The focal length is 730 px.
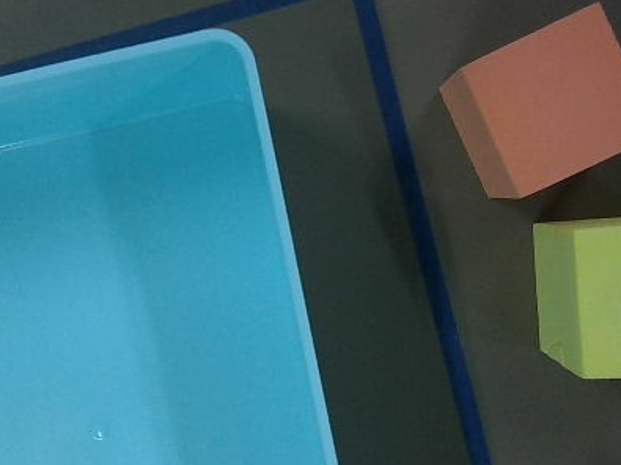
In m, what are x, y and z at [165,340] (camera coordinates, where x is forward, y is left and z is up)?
(0.367, 0.073, -0.054)

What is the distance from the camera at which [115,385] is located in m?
0.37

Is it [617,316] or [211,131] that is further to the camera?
[211,131]

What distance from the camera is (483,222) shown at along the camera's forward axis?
36.5cm

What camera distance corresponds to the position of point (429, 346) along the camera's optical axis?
370 mm

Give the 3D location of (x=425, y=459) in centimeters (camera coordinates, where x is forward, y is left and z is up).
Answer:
(37.4, -5.8, -11.5)

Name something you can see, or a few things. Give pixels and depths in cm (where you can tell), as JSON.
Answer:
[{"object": "turquoise bin", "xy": [280, 247]}, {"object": "orange cube", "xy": [547, 101], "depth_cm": 30.7}]

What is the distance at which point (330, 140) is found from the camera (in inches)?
14.30

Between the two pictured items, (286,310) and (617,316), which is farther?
(286,310)

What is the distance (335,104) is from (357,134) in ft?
0.06

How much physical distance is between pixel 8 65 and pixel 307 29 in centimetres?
15.2

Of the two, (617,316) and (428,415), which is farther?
(428,415)

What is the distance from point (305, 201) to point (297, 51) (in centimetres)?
7.5

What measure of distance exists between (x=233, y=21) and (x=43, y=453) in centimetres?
24.0

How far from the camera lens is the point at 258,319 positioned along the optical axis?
367 mm

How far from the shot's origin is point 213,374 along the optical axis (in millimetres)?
369

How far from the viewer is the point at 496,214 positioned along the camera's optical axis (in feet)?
1.20

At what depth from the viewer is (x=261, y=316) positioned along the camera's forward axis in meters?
0.37
